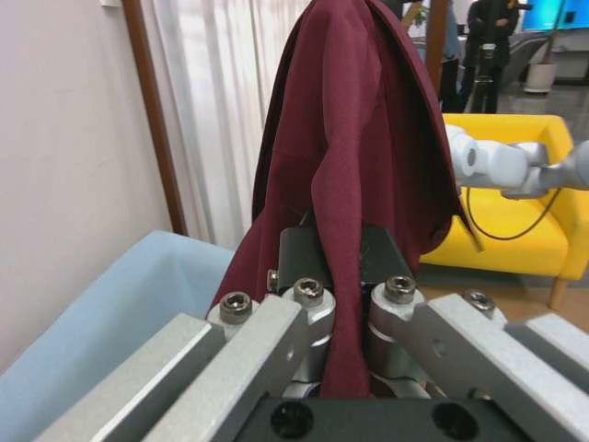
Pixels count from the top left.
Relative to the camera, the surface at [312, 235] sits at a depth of 6.4 inches.
